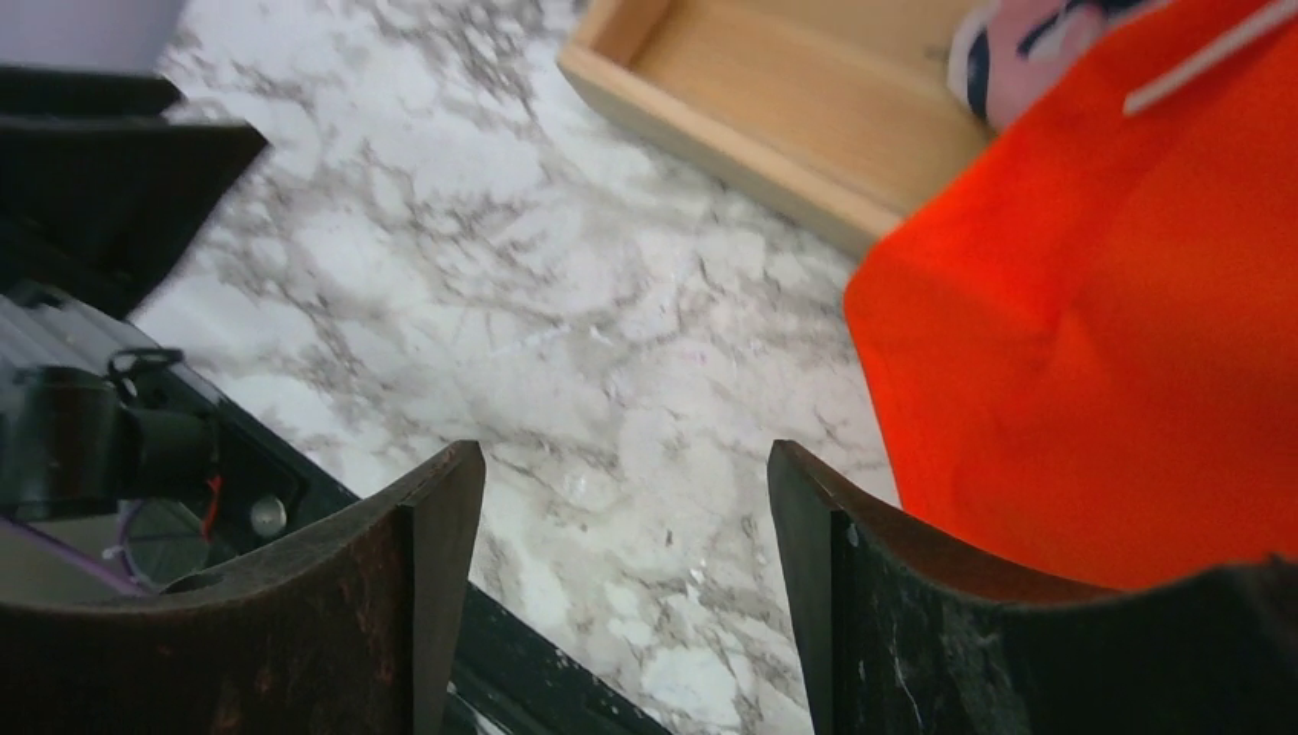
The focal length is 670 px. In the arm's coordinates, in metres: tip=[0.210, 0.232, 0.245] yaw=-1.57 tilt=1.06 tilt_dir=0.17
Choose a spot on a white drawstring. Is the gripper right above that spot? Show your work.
White drawstring: pixel (1200, 62)
Going straight down, the gripper lands at: (770, 471)
Gap right in the picture ≈ 0.168 m
Gap up in the picture ≈ 0.134 m
Picture right, in the arm's axes = (cos(yaw), sin(yaw)) = (cos(-1.57), sin(-1.57)) = (0.001, -1.000)
Picture up, in the arm's axes = (-sin(yaw), cos(yaw)) = (1.000, 0.001)
Move = gap right × picture right + gap up × picture up = 0.168 × (0.001, -1.000) + 0.134 × (1.000, 0.001) = (0.134, -0.168) m
Target = tip + move = (0.210, 0.232) + (0.134, -0.168) = (0.344, 0.064) m
Length of the move = √(0.134² + (-0.168)²) = 0.215 m
Lined up (within 0.02 m)? 0.215 ≥ 0.02, so no
